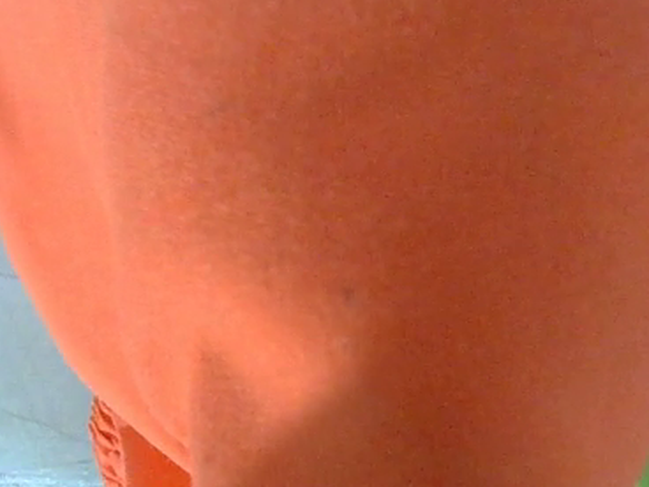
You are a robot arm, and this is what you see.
> Checking: how far is the point at <9, 443> from my camera right now?
[A] 161 mm [B] 285 mm
B
> What's the camera depth reading for the point at <32, 320>?
[A] 142 mm [B] 281 mm
B
> 100 mm — is the point at <16, 374> closer than that to the camera?
[A] No [B] Yes
A
> Depth reading at the point at <50, 367>?
[A] 416 mm [B] 284 mm [C] 194 mm [D] 608 mm
B
> Distance of the point at <32, 320> relative to the point at <16, 374>?
[A] 24 mm [B] 13 mm
A
